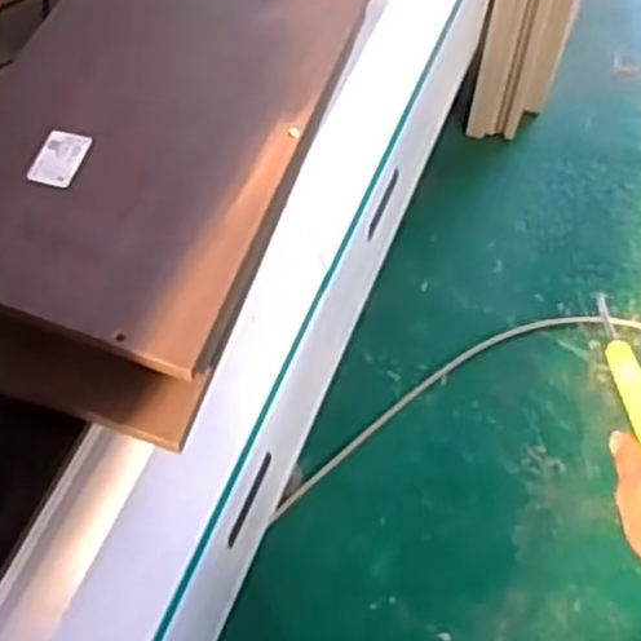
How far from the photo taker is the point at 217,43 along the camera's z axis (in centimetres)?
86.2

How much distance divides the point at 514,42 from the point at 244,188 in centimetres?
124.4

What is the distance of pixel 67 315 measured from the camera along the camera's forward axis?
0.69 m

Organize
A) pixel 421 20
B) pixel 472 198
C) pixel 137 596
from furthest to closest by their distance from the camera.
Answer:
pixel 472 198 > pixel 421 20 > pixel 137 596

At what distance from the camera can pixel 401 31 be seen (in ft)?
3.62

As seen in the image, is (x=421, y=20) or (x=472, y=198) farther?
(x=472, y=198)

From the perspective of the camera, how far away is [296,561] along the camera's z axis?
1536mm

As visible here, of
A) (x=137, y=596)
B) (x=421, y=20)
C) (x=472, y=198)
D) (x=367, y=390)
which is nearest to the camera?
(x=137, y=596)

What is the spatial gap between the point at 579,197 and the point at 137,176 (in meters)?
1.42

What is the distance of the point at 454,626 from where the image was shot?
1.54m

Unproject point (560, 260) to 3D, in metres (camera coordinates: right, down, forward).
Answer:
(0.484, -0.130, 1.906)

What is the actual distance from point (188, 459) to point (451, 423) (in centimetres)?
96.5

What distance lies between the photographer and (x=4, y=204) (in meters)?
0.74

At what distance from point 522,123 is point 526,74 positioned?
0.17 m

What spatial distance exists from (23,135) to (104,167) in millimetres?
83

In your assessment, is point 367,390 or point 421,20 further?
point 367,390

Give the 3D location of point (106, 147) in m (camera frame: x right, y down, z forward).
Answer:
(-0.196, -0.158, 0.790)

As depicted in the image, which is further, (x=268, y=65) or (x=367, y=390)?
(x=367, y=390)

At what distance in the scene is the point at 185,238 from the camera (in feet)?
2.44

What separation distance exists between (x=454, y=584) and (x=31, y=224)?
42.49 inches

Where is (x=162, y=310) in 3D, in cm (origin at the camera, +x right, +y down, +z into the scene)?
(-12.7, -0.8, 70.2)

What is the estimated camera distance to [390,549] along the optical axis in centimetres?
158.1

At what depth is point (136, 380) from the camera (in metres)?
0.70
